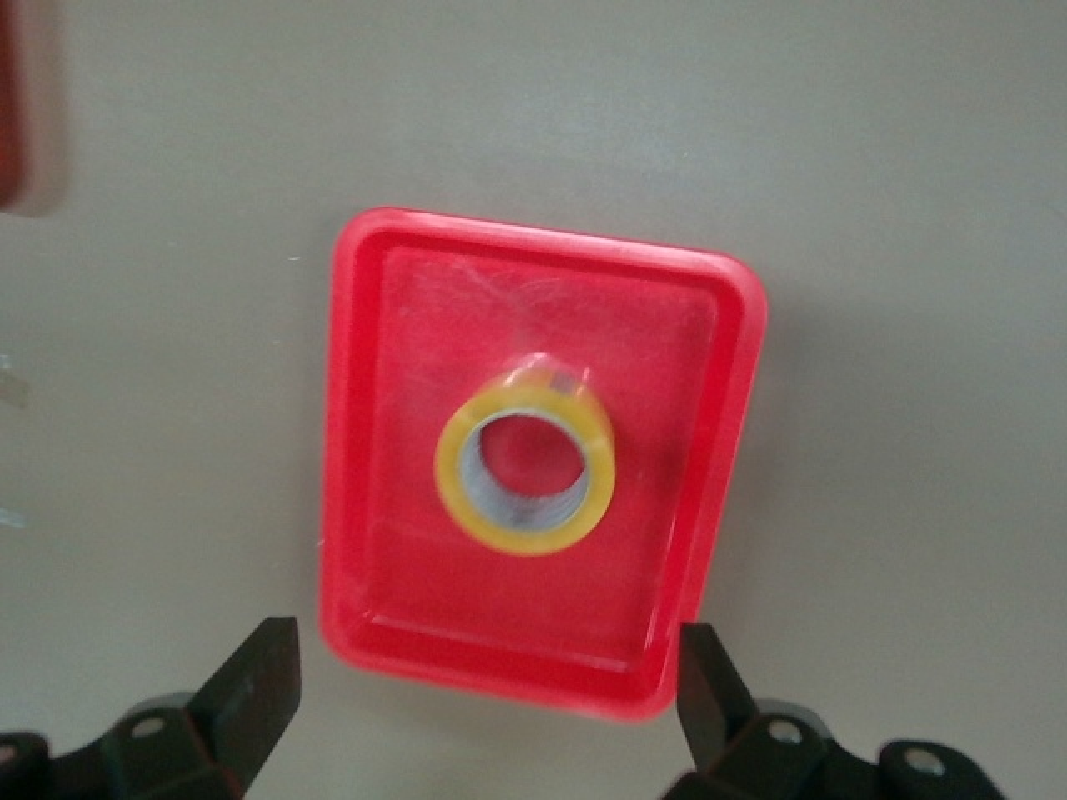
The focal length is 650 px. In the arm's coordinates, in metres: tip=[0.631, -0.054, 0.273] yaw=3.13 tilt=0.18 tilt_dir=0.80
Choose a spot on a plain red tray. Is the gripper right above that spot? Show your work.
Plain red tray: at (442, 299)
Going straight down, the gripper lands at: (563, 409)
Offset right in the image ≈ -0.084 m
Offset up in the image ≈ 0.061 m
Image right, in the arm's axes = (cos(yaw), sin(yaw)) = (cos(3.13), sin(3.13)) = (-1.000, 0.012)
Image up, in the arm's axes = (-sin(yaw), cos(yaw)) = (-0.012, -1.000)
Move = offset right × image right + offset up × image up = -0.084 × (-1.000, 0.012) + 0.061 × (-0.012, -1.000) = (0.083, -0.062) m
Goal = tip + move = (0.631, -0.054) + (0.083, -0.062) = (0.714, -0.116) m
Distance to move = √(0.083² + (-0.062)²) = 0.104 m
Lined up (within 0.02 m)? 0.104 ≥ 0.02, so no
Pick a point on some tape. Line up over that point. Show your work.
Tape: at (512, 524)
Going straight down, the gripper lands at: (563, 409)
Offset right in the image ≈ -0.034 m
Offset up in the image ≈ -0.080 m
Image right, in the arm's axes = (cos(yaw), sin(yaw)) = (cos(3.13), sin(3.13)) = (-1.000, 0.012)
Image up, in the arm's axes = (-sin(yaw), cos(yaw)) = (-0.012, -1.000)
Move = offset right × image right + offset up × image up = -0.034 × (-1.000, 0.012) + (-0.080) × (-0.012, -1.000) = (0.035, 0.080) m
Goal = tip + move = (0.631, -0.054) + (0.035, 0.080) = (0.666, 0.026) m
Distance to move = √(0.035² + 0.080²) = 0.087 m
Lined up already (within 0.02 m)? 0.087 ≥ 0.02, so no
